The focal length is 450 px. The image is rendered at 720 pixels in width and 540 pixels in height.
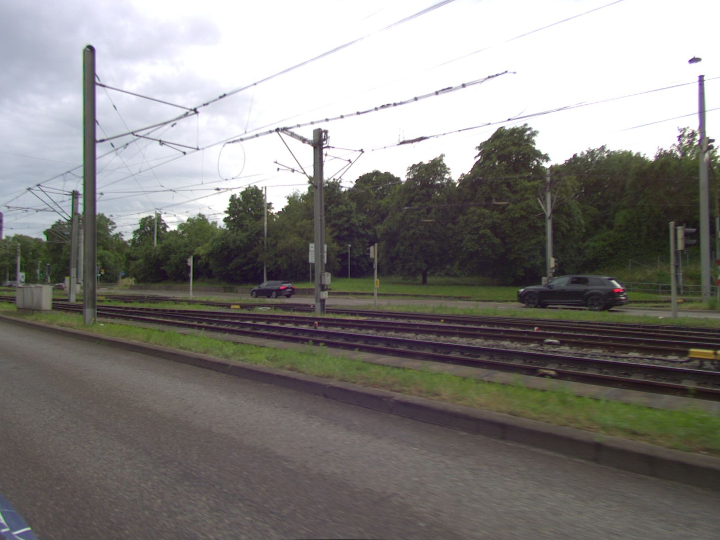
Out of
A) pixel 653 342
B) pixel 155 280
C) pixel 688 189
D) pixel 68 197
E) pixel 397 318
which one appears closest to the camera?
pixel 653 342

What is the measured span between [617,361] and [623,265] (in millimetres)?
42424

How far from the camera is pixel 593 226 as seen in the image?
4902 centimetres

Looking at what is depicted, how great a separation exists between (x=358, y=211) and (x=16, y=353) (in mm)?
52481

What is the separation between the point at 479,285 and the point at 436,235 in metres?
8.49

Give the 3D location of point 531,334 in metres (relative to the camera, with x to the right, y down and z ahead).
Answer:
(4.54, 1.67, 12.15)

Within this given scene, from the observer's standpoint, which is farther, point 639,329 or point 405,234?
point 405,234

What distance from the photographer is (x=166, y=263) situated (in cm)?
5512

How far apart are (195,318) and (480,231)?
2774 cm

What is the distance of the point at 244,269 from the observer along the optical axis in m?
48.4

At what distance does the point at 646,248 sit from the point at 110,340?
4886 centimetres

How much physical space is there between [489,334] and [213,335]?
7.20 meters

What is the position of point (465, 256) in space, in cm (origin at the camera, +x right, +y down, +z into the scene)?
(925, -115, 4003)

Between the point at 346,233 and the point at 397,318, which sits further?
the point at 346,233

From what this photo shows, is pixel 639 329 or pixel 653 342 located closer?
pixel 653 342

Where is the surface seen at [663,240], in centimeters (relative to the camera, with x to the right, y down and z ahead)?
(2954, -280, 4512)

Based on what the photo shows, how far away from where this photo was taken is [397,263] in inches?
1624

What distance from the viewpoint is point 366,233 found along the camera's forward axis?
5564 centimetres

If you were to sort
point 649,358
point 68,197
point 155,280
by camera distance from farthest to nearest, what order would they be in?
point 155,280, point 68,197, point 649,358

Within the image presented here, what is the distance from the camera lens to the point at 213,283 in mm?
52759

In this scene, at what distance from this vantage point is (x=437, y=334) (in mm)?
12059

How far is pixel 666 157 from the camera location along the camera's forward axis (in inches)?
1770

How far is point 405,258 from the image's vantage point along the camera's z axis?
4033 cm
